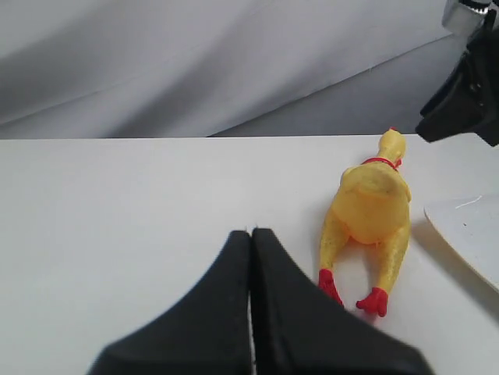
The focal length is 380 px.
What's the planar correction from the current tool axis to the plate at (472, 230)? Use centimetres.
24.9 centimetres to the right / 14.3 centimetres down
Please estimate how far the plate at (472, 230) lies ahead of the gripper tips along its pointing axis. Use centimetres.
28.2 centimetres
